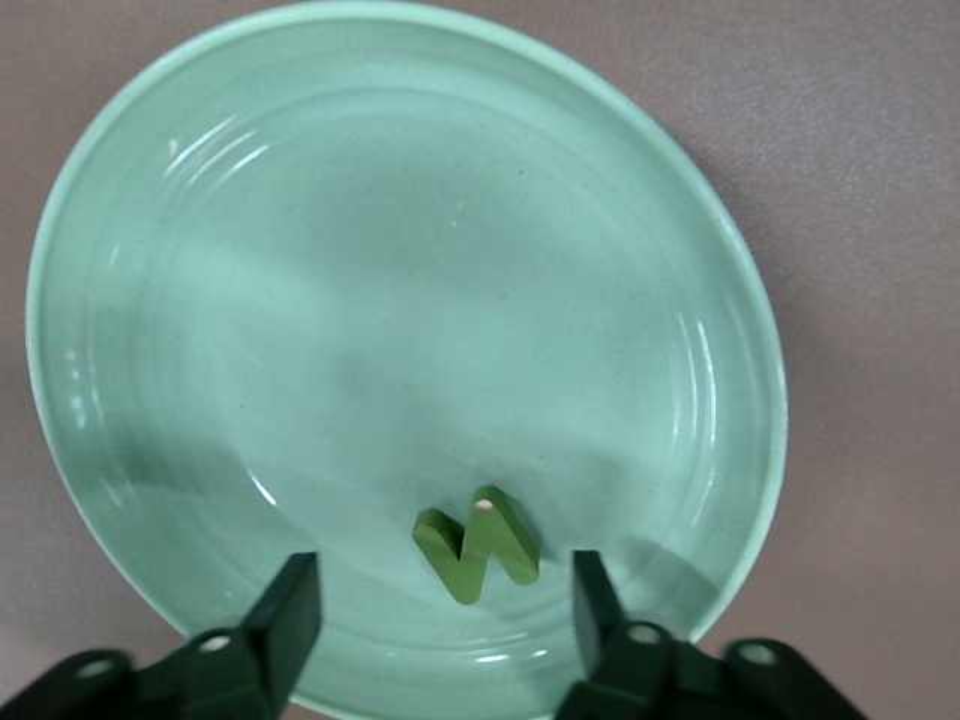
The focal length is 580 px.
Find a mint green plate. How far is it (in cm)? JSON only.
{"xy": [371, 263], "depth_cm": 15.7}
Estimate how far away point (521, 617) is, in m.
0.18
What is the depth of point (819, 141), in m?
0.13
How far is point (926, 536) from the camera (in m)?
0.15
